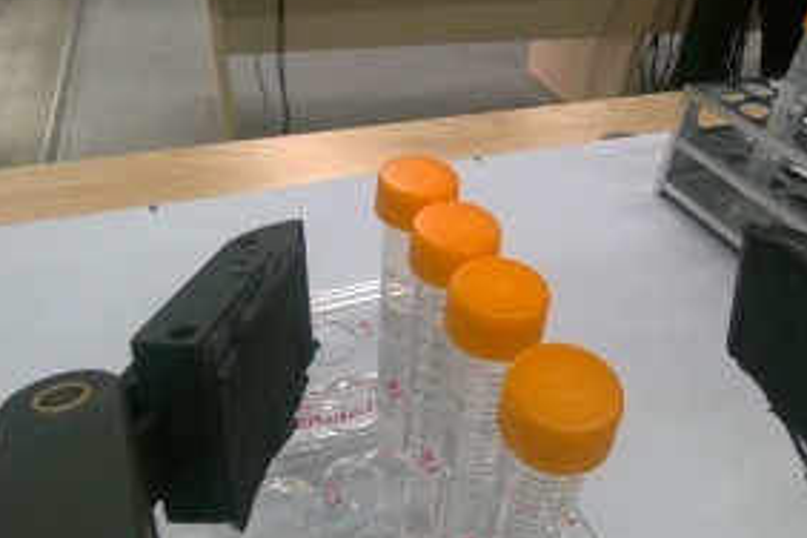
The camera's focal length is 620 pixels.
Is the orange cap located at <562, 396> too wide for gripper fingers that max out at 0.9 cm? Return a boolean.
Answer: true
Does the orange cap located at <562, 396> have to shift right or left so it's in the horizontal middle of the photo?
Answer: left
